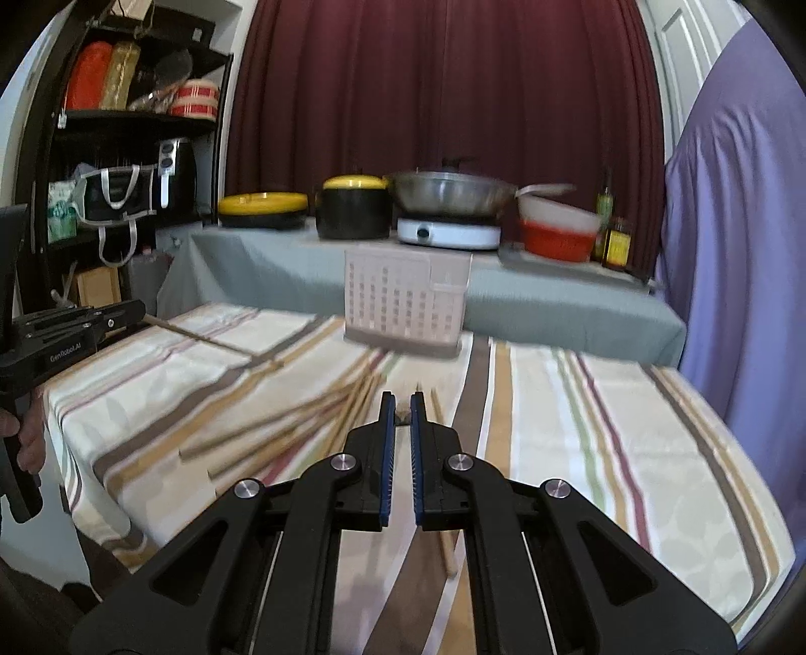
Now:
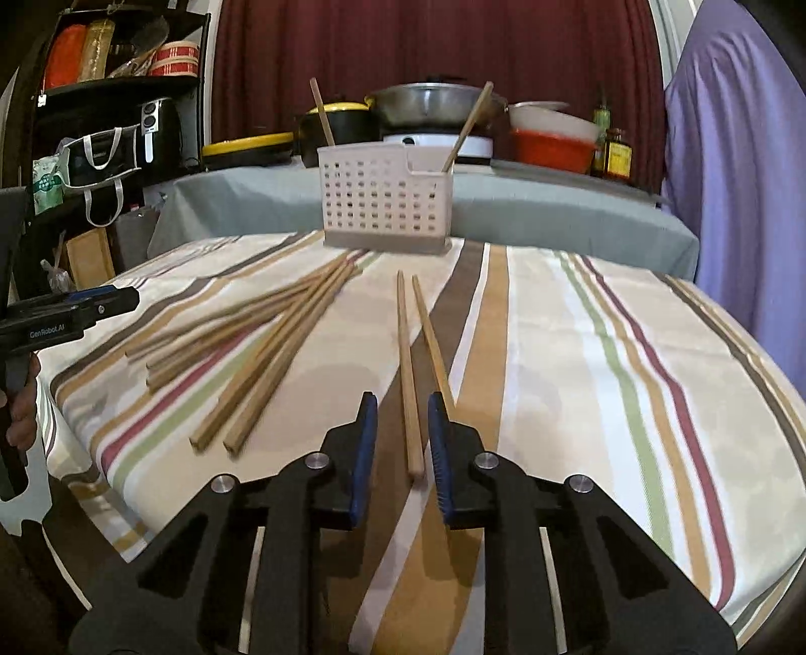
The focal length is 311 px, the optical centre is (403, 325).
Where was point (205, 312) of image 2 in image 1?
[251, 415]
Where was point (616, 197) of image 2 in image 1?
[613, 290]
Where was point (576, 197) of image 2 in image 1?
[576, 293]
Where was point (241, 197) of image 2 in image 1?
[258, 265]
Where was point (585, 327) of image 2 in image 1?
[572, 442]
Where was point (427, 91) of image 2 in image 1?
[442, 183]
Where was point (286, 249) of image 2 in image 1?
[309, 338]
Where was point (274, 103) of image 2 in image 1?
[289, 158]
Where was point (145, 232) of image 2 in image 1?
[157, 277]
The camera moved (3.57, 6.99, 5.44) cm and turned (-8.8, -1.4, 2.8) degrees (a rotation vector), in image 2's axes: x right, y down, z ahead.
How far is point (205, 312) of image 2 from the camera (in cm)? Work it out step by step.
Match in image 1: (251, 415)
Lens distortion: too large to triangulate
Depth ~ 25.7 cm
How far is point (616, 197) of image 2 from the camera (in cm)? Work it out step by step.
Match in image 1: (613, 290)
Lens distortion: too large to triangulate
Depth ~ 46.8 cm
